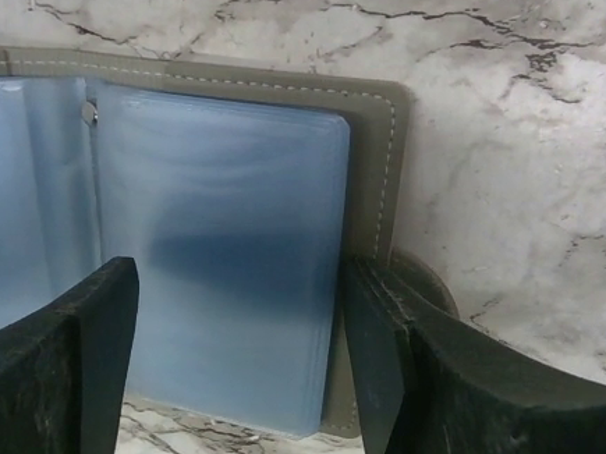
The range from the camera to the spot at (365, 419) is 13.4 cm.
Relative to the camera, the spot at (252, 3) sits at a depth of 13.5 cm.
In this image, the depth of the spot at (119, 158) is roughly 15.1 cm.
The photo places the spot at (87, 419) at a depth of 10.5 cm.
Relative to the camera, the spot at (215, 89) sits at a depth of 14.6 cm.
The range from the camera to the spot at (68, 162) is 15.6 cm.
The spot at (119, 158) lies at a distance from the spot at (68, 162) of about 1.6 cm.
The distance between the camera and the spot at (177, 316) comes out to 16.7 cm.
